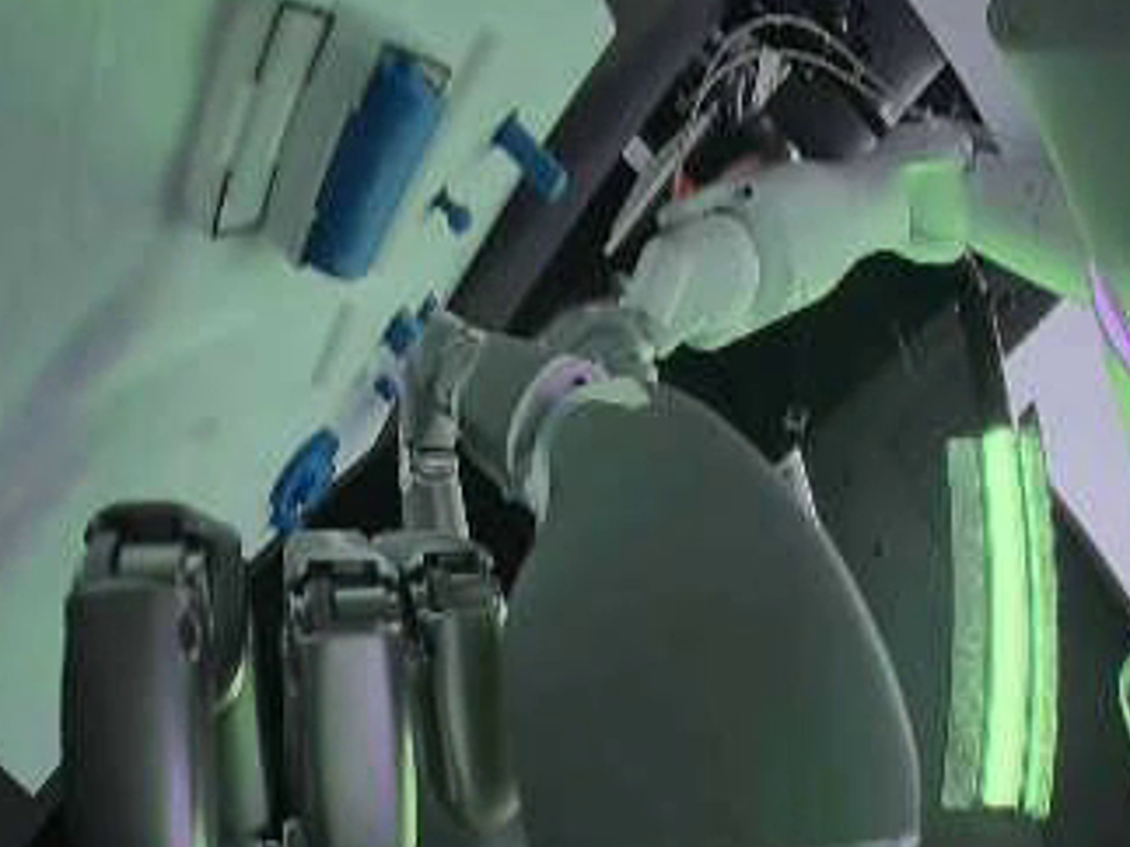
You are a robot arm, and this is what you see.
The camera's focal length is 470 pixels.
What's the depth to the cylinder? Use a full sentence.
The cylinder appears at a camera distance of 127 mm.
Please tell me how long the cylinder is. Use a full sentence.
The object referred to as the cylinder is roughly 63 mm long.
